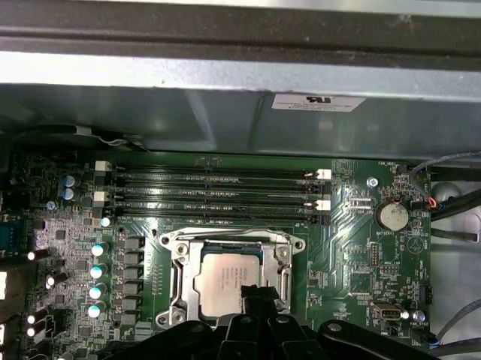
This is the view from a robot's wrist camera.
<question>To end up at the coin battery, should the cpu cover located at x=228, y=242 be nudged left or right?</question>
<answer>Right</answer>
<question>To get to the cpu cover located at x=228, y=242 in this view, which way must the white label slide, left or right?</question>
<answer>Left</answer>
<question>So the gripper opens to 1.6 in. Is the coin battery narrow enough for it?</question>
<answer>Yes</answer>
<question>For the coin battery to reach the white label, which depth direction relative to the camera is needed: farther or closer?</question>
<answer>Closer</answer>
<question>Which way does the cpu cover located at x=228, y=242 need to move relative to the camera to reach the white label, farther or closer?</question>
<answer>Closer</answer>
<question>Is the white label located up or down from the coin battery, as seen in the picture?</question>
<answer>Up</answer>
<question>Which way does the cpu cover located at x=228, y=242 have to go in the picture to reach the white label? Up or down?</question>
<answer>Up</answer>
